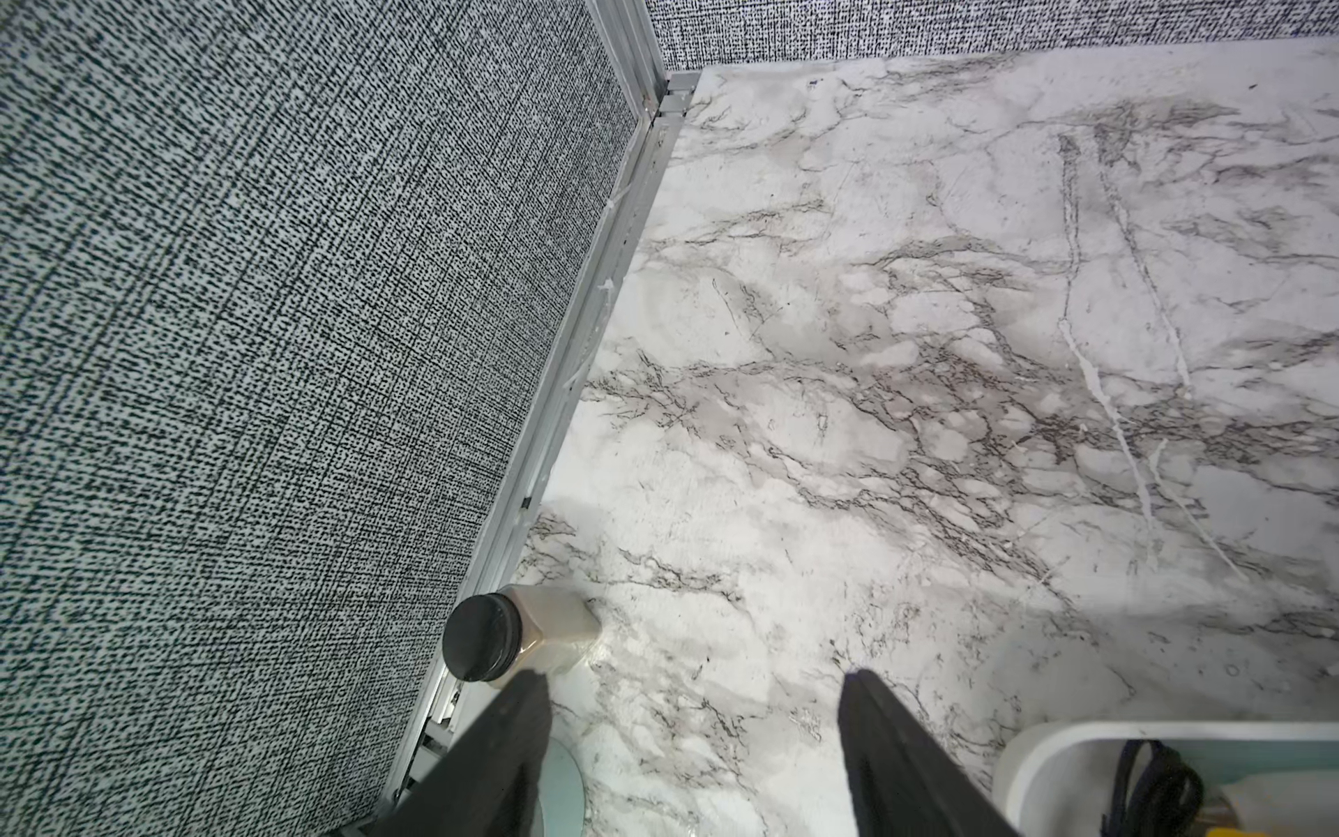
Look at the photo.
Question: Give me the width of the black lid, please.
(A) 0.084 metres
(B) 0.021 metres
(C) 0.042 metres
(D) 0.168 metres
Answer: (C)

